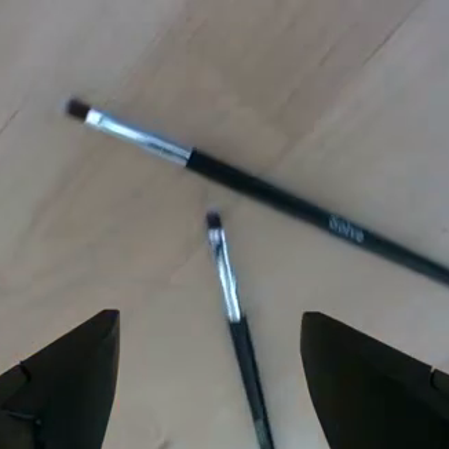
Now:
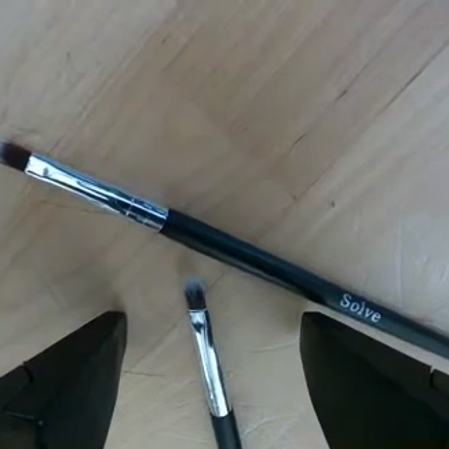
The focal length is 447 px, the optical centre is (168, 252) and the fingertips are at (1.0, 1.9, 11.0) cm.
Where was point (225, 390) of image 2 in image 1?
[239, 300]
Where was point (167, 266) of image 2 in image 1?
[193, 194]
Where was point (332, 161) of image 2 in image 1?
[321, 111]
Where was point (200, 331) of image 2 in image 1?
[218, 250]
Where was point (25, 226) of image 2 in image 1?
[87, 163]
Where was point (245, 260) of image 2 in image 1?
[253, 191]
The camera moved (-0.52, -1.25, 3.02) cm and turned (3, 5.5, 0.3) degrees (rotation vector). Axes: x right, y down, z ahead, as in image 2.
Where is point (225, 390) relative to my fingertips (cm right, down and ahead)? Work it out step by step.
Same point in image 1: (239, 300)
Lens distortion: small
Without the rotation = (239, 300) rotated by (-3, -5.5, -0.3) degrees = (196, 323)
Parallax in y = 323 - 390 = -67 px
Pixels from centre = 323 - 252 = 71 px
Depth = (focal length * move down - pixels from centre * move ahead) / parallax = (447 * (-1.25) - 71 * 3.02) / (-67) = (-558.75 - 214.42) / (-67) = -773.17 / (-67) = 11.5 cm
Right of the camera = (x - centre x) * depth / focal length = (225 - 168) * 11.5 / 447 = 1.5 cm
Down from the camera = (y - centre y) * depth / focal length = (390 - 252) * 11.5 / 447 = 3.6 cm
From the fingertips = (right, down, depth) - fingertips = (1.5, 3.6, 11.5) - (1.0, 1.9, 11.0) = (0.5, 1.7, 0.5) cm
Between the fingers? maybe
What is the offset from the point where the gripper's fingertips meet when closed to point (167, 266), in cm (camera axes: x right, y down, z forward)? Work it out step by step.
Same point in image 1: (193, 194)
Lens distortion: small
Without the rotation = (193, 194) rotated by (-3, -5.5, -0.3) degrees = (150, 218)
Parallax in y = 218 - 266 = -48 px
Pixels from centre = 218 - 252 = -34 px
Depth = (focal length * move down - pixels from centre * move ahead) / parallax = (447 * (-1.25) - (-34) * 3.02) / (-48) = (-558.75 - (-102.68)) / (-48) = -456.07 / (-48) = 9.5 cm
Right of the camera = (x - centre x) * depth / focal length = (167 - 168) * 9.5 / 447 = 0.0 cm
Down from the camera = (y - centre y) * depth / focal length = (266 - 252) * 9.5 / 447 = 0.3 cm
From the fingertips = (right, down, depth) - fingertips = (0.0, 0.3, 9.5) - (1.0, 1.9, 11.0) = (-1.0, -1.6, -1.5) cm
Between the fingers? no
